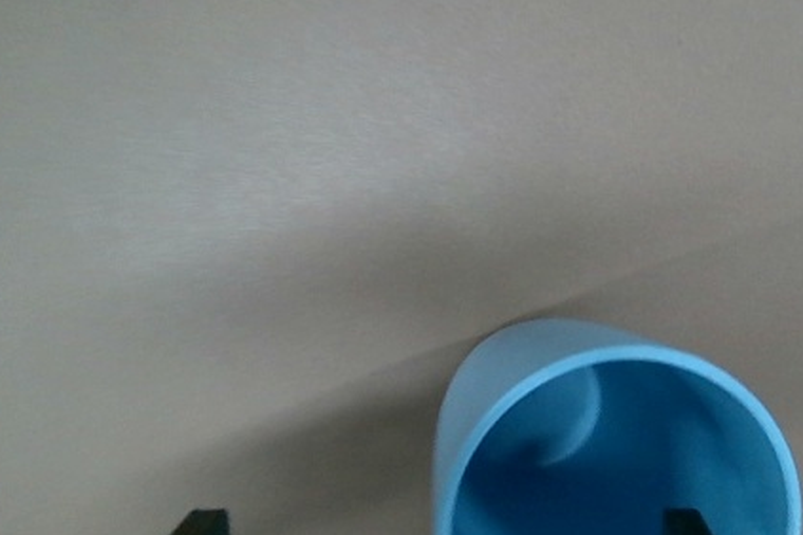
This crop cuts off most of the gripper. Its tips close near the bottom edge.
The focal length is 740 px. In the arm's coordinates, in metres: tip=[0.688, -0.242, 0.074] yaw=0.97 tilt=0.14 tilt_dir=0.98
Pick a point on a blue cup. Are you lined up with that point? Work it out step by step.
Blue cup: pixel (578, 427)
Spot straight below the gripper: (447, 525)
Error right in the image ≈ 0.053 m
Error up in the image ≈ -0.012 m, after correcting for the viewing angle (in raw pixels, the point is above the landing spot)
Image right, in the arm's axes = (cos(yaw), sin(yaw)) = (cos(0.97), sin(0.97)) = (0.565, 0.825)
Image up, in the arm's axes = (-sin(yaw), cos(yaw)) = (-0.825, 0.565)
Move = error right · image right + error up · image up = 0.053 · (0.565, 0.825) + (-0.012) · (-0.825, 0.565) = (0.040, 0.037) m
Goal = tip + move = (0.688, -0.242) + (0.040, 0.037) = (0.728, -0.205) m
Length of the move = √(0.040² + 0.037²) = 0.054 m
Lined up (within 0.02 m)? 0.054 ≥ 0.02, so no
